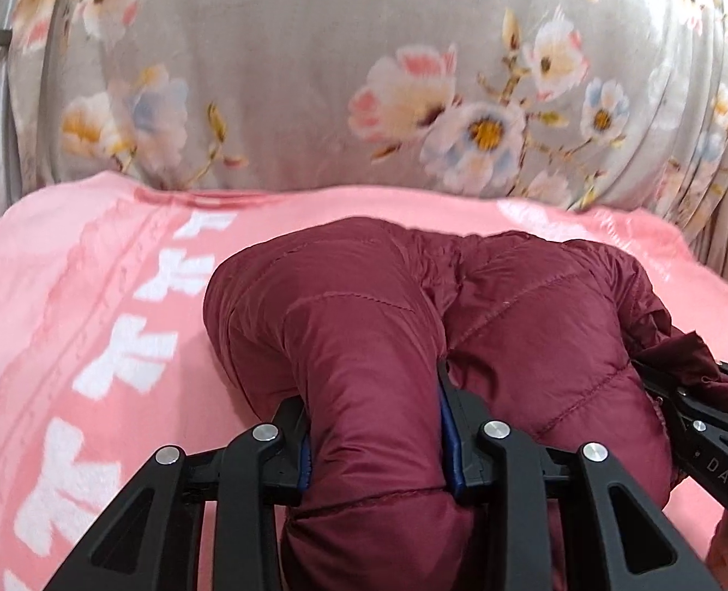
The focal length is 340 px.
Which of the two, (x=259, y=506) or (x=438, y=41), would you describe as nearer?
(x=259, y=506)

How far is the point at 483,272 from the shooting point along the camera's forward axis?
0.506ft

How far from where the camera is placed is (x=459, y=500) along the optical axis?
0.209 feet

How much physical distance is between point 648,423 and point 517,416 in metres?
0.07

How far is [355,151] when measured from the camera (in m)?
0.53

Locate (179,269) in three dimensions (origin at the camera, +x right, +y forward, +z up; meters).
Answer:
(-0.240, 0.387, 0.032)

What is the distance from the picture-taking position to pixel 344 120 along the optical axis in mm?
486

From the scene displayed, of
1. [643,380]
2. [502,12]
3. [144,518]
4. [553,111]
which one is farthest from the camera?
[553,111]

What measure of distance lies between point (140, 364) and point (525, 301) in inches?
11.93

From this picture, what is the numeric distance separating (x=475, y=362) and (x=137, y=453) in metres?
0.23

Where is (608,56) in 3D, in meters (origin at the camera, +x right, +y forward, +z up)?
(0.513, 0.425, 0.501)

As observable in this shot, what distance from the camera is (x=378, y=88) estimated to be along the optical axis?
452 mm

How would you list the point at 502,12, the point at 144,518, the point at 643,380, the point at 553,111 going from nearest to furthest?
the point at 144,518 → the point at 643,380 → the point at 502,12 → the point at 553,111

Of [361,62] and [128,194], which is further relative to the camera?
[128,194]

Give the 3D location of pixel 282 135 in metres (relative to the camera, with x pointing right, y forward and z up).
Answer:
(-0.135, 0.493, 0.259)

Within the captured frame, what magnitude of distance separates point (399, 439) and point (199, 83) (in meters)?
0.56

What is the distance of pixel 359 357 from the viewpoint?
87 millimetres

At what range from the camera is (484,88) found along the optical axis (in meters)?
0.48

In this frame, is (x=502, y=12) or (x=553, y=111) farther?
(x=553, y=111)

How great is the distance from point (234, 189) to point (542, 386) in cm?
58.3

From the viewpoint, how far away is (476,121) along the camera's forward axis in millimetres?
524

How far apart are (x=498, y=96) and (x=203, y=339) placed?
594mm

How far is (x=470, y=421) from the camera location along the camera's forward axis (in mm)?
80
